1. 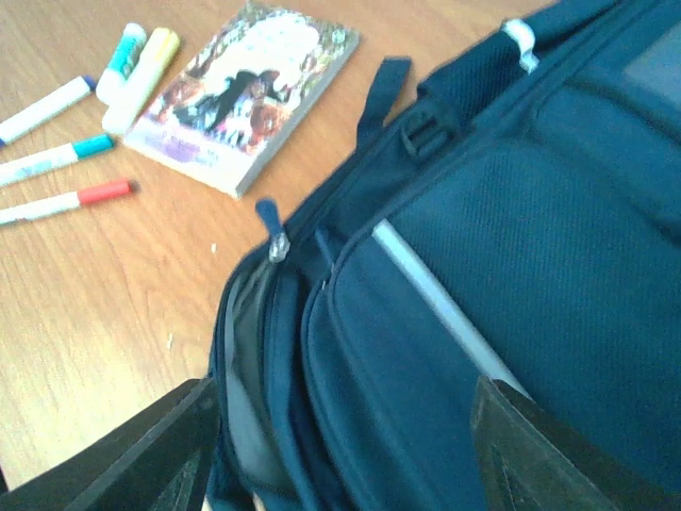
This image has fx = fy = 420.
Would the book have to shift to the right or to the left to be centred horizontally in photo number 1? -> Right
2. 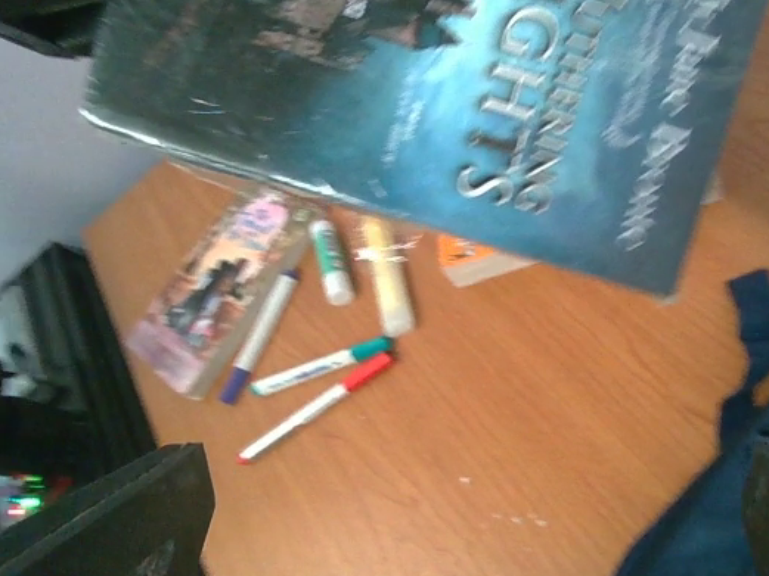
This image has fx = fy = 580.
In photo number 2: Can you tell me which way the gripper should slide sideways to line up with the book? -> Right
